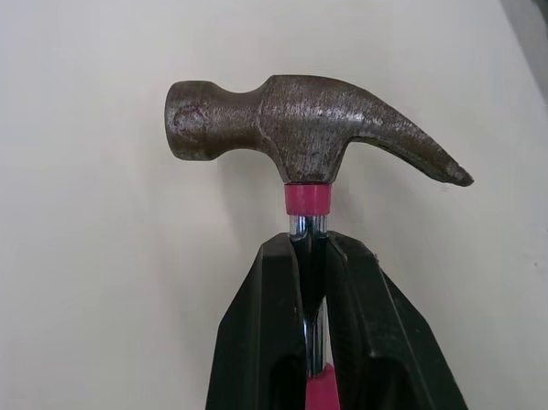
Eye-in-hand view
Input: How far is the spot at pixel (344, 296) from where the picture was taken? No need to be exact.
Output: roughly 71mm
Input: What's the depth to the spot at pixel (412, 329)? No need to be exact.
Output: roughly 64mm
Input: How long would a straight line from the spot at pixel (412, 329) to the spot at pixel (379, 295) be? No need to be exact.
Output: roughly 8mm
Input: Quick one: depth of the spot at pixel (430, 336)? No need to be exact.
Output: roughly 63mm
Input: Which of the spot at pixel (379, 295) and the spot at pixel (164, 187) is the camera farther from?
Output: the spot at pixel (164, 187)
Input: Tell me the distance from the viewpoint to the spot at pixel (169, 111). No need to be exact.
Output: roughly 91mm
Input: In three-dimensional space, how far apart are the spot at pixel (344, 296) and the spot at pixel (164, 187)? No need to be exact.
Output: roughly 84mm
